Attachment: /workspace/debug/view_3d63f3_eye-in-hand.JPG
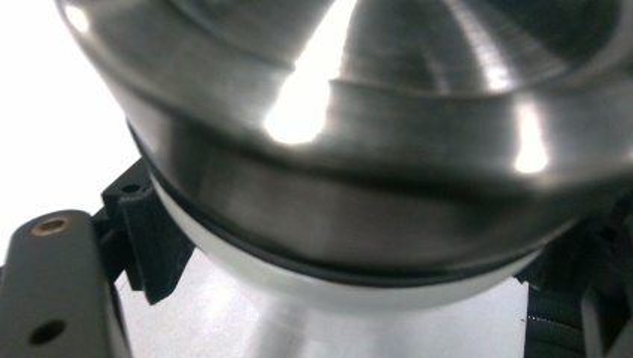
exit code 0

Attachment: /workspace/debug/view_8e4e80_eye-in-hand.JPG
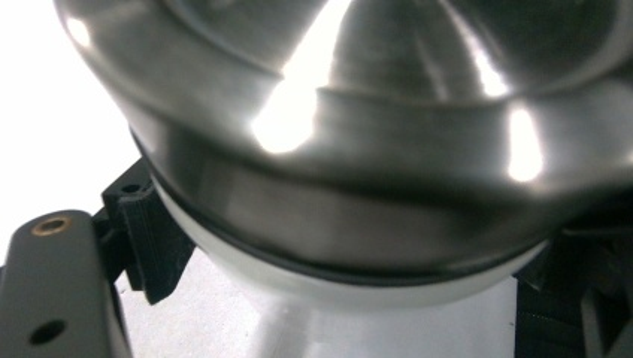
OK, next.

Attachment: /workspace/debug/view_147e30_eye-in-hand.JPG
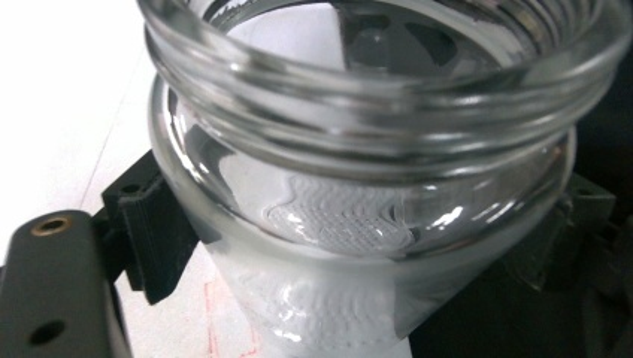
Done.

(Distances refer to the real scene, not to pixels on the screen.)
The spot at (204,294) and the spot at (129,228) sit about 12.9cm from each other.
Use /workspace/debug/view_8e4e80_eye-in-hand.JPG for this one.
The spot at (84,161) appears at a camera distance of 20.5cm.
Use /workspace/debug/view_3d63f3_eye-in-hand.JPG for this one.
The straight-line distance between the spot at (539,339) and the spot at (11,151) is 33.2cm.
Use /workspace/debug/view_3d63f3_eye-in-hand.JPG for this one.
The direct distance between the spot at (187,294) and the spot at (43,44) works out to 25.3cm.
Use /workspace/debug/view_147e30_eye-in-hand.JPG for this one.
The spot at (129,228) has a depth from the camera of 7.4cm.
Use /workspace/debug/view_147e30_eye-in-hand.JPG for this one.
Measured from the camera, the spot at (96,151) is 24.1cm away.
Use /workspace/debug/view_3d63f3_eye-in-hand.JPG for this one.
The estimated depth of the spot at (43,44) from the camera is 26.5cm.
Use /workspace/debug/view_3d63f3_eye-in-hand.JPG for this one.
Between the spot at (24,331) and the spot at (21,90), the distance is 27.5cm.
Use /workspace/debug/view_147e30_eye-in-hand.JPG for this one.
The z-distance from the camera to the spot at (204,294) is 18.8cm.
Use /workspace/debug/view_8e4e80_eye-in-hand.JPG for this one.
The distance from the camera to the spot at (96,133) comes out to 21.7cm.
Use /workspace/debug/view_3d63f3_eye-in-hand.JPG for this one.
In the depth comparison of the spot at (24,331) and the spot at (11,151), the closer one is the spot at (24,331).
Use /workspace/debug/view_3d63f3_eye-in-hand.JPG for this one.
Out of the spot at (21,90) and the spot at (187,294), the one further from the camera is the spot at (21,90).
